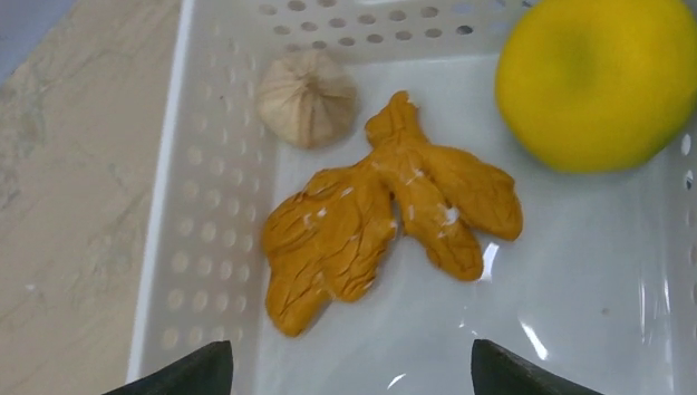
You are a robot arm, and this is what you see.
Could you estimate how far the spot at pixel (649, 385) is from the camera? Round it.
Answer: Looks like 19 centimetres.
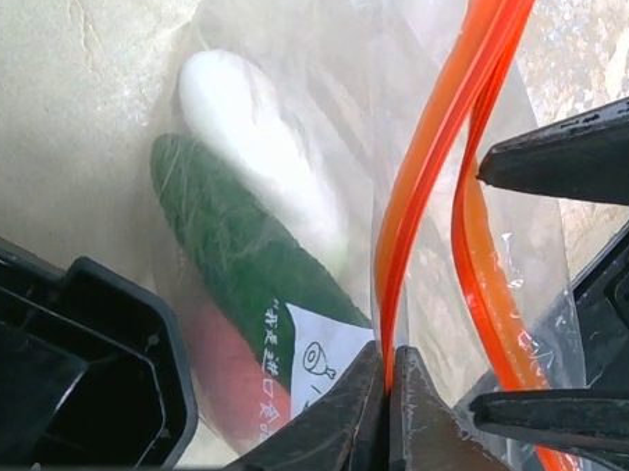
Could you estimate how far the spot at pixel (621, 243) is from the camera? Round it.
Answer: Looks like 43 centimetres.
